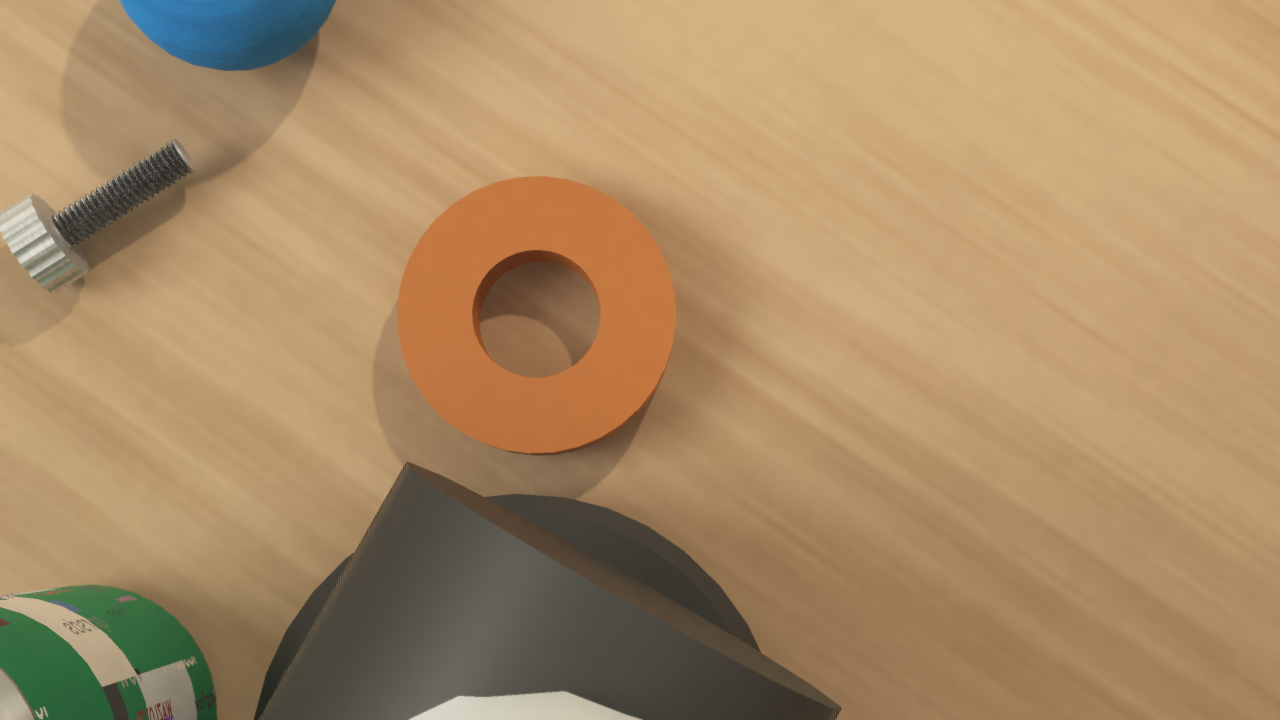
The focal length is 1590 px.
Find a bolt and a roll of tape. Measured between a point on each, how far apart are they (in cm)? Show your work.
Bolt: pixel (64, 231), depth ≈ 40.0 cm
Roll of tape: pixel (503, 244), depth ≈ 39.6 cm
Gap across the image ≈ 11.1 cm
Depth gap = 40.0 - 39.6 = 0.4 cm
Straight-line distance = sqrt(gap across the image^2 + depth gap^2) = sqrt(11.1^2 + 0.4^2) = 11.1 cm
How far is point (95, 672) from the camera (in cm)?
32.7
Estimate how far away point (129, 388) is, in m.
0.412
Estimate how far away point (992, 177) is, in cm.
41.7
